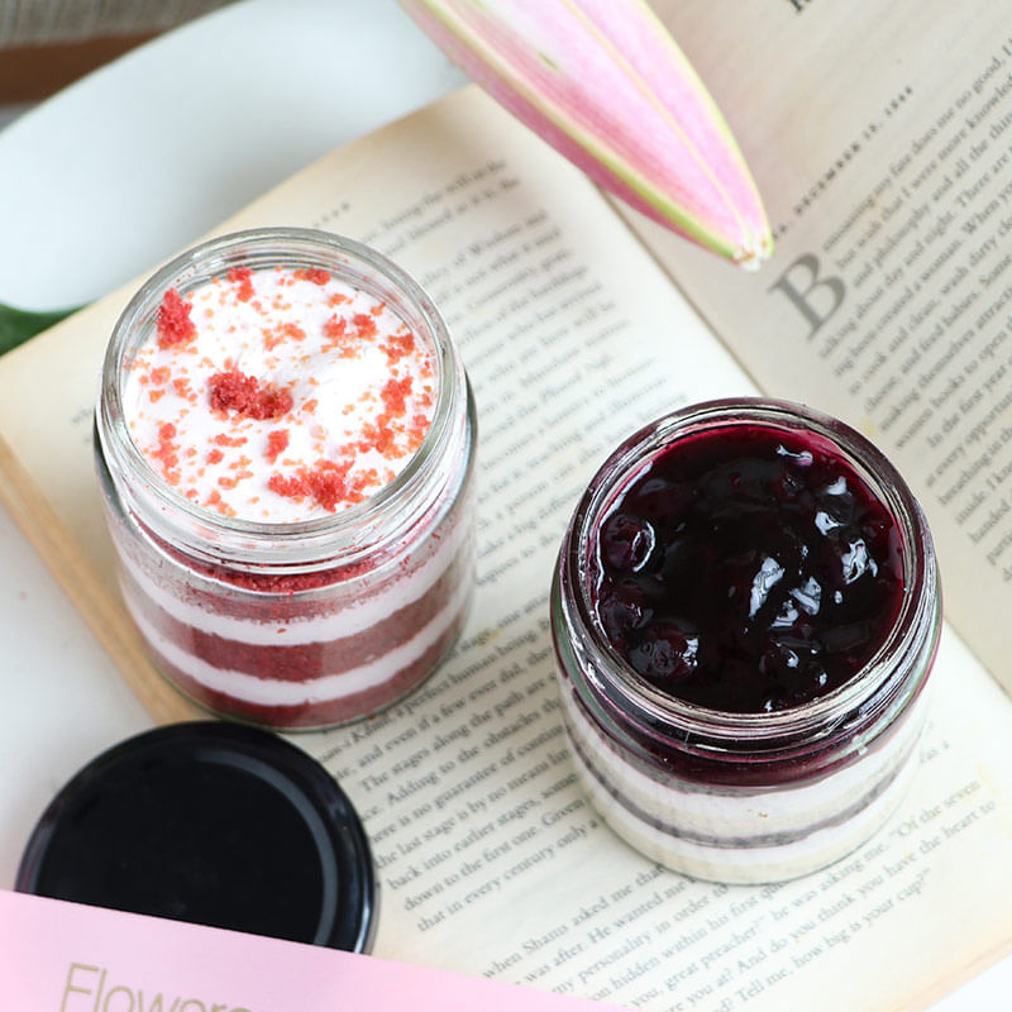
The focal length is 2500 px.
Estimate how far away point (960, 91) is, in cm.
47.9
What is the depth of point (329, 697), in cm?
47.8
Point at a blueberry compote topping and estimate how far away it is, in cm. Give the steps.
Location: (748, 569)
Endpoints: (598, 580), (900, 562)
Size in the image = √((900 − 598)² + (580 − 562)²) = 303 px
Real size ≈ 5.1 cm
Depth = focal length × real size / size in the image = 2500 × 5.1 / 303 = 42.1 cm
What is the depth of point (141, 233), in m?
0.536
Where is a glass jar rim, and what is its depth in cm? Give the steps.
Location: (789, 719)
Endpoints: (577, 506), (913, 643)
Size in the image = √((913 − 577)² + (643 − 506)²) = 363 px
Real size ≈ 6.2 cm
Depth = focal length × real size / size in the image = 2500 × 6.2 / 363 = 42.7 cm
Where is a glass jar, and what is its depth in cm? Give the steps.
Location: (311, 569)
Endpoints: (273, 228), (311, 725)
Size in the image = √((311 − 273)² + (725 − 228)²) = 498 px
Real size ≈ 9.0 cm
Depth = focal length × real size / size in the image = 2500 × 9.0 / 498 = 45.2 cm
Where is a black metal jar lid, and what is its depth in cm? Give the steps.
Location: (210, 838)
Endpoints: (46, 812), (372, 863)
Size in the image = √((372 − 46)² + (863 − 812)²) = 330 px
Real size ≈ 6.3 cm
Depth = focal length × real size / size in the image = 2500 × 6.3 / 330 = 47.7 cm
